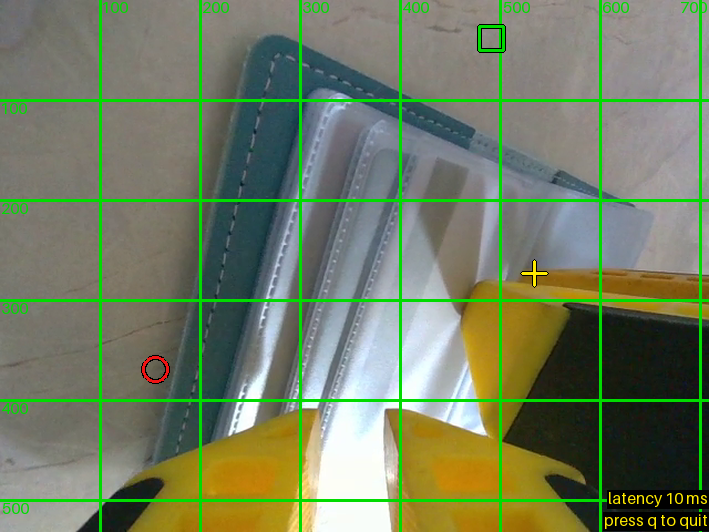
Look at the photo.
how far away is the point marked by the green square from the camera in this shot Around 9.9cm
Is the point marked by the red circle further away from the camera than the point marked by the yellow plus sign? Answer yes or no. No
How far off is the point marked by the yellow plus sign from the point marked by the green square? Around 7.1cm
